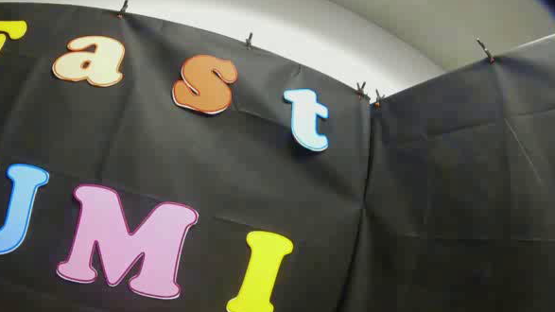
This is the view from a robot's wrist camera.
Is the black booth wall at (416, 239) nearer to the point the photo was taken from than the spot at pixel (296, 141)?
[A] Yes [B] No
A
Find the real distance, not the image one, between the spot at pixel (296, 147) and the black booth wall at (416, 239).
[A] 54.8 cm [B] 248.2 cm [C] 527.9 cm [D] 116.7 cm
A
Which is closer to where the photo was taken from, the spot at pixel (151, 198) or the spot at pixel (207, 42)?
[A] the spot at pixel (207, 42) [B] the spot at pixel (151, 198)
B
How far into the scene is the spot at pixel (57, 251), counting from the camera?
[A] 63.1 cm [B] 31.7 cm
A
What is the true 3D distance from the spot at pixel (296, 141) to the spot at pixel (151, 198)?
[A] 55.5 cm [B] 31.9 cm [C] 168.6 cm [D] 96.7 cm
A
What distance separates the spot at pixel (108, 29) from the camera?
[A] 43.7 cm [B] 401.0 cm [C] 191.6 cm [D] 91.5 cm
D
